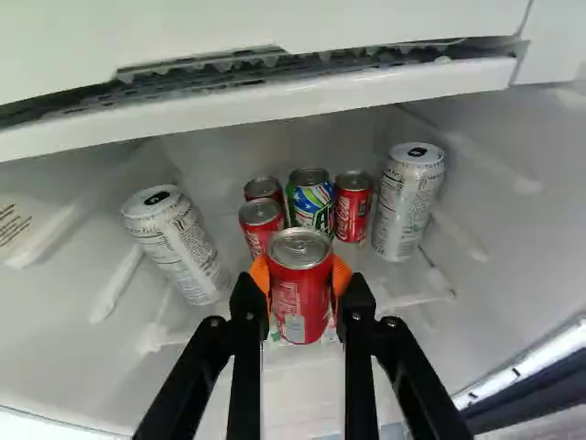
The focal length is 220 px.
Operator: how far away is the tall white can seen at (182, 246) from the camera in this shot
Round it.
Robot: around 0.23m
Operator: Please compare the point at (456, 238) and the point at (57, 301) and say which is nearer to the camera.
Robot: the point at (57, 301)
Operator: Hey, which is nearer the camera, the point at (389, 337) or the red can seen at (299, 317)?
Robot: the point at (389, 337)
